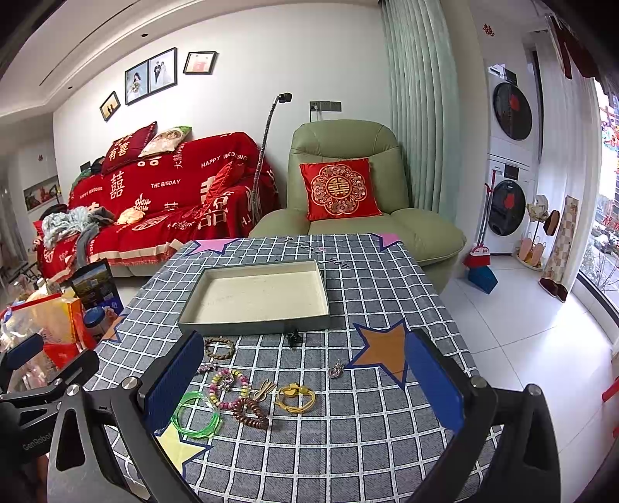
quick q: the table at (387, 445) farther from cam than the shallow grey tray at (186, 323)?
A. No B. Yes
A
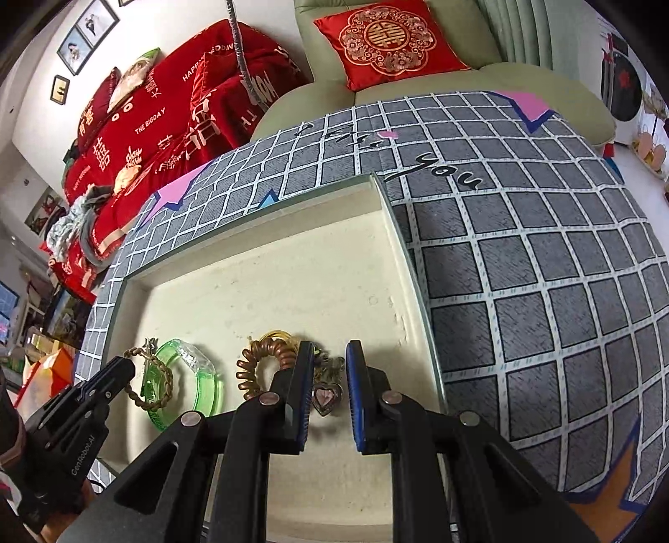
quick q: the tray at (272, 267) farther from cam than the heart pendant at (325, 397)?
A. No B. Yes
B
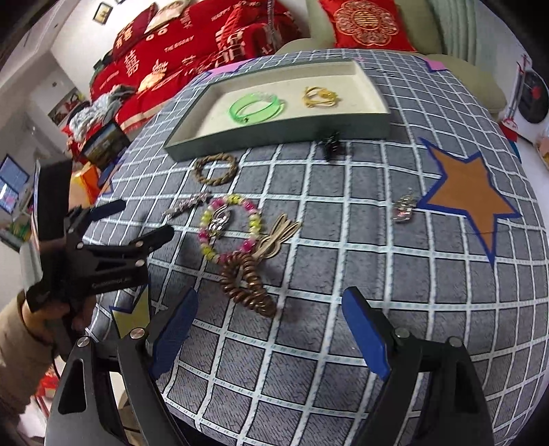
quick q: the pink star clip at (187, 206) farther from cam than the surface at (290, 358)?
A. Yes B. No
A
